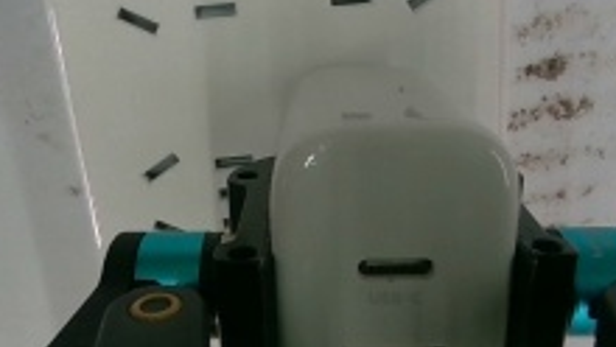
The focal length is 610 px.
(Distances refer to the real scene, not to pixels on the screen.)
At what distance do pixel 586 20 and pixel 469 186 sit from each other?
0.310 feet

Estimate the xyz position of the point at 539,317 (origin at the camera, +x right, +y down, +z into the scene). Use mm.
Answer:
(30, 19, 80)

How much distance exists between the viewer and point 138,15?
11.1cm

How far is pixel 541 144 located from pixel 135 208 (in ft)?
0.33

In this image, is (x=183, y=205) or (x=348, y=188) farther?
(x=183, y=205)

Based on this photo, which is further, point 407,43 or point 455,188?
point 407,43

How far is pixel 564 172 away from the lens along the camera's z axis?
15.9 centimetres

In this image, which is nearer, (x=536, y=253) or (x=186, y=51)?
(x=536, y=253)

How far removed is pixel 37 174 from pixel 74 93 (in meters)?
0.04

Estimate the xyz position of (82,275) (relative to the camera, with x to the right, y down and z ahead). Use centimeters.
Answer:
(-5.8, 2.6, 15.7)

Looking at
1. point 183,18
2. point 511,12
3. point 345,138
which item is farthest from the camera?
point 511,12

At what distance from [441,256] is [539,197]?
94 millimetres

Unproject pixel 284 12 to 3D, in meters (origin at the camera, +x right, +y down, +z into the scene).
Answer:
(-0.004, -0.030, 0.113)

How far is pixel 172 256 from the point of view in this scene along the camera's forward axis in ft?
0.28

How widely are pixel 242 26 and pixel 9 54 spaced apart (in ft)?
0.20

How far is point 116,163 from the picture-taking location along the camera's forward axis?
12.0 centimetres

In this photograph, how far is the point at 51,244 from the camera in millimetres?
153

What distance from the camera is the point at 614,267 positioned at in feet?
0.28

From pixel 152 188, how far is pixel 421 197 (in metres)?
0.06

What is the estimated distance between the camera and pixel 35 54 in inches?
5.47

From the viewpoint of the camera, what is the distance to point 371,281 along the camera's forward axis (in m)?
0.08

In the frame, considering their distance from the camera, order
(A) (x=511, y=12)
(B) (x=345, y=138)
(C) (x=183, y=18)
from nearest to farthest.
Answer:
(B) (x=345, y=138), (C) (x=183, y=18), (A) (x=511, y=12)

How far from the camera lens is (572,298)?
0.08 m
